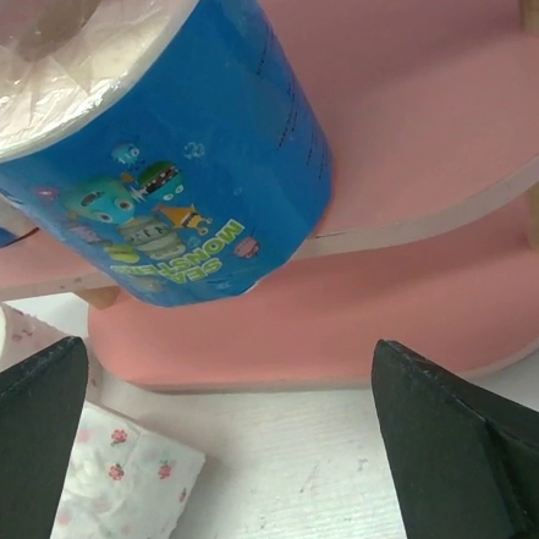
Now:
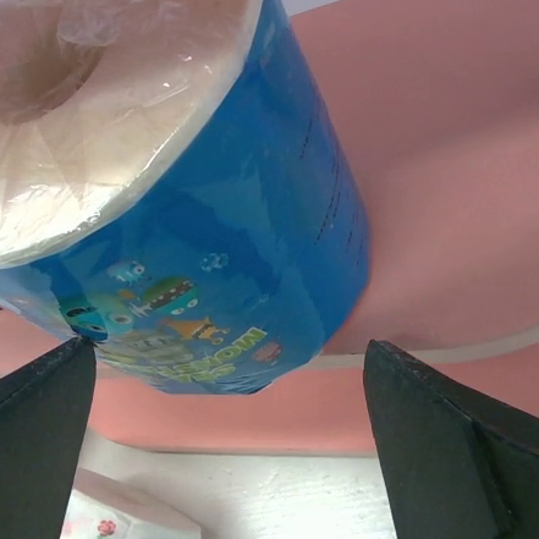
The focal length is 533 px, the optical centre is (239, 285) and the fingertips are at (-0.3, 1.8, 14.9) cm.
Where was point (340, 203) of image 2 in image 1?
[298, 121]
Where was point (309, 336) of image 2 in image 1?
[283, 237]
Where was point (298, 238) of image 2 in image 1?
[262, 140]
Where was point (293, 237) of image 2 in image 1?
[257, 138]
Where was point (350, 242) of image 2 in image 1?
[310, 157]
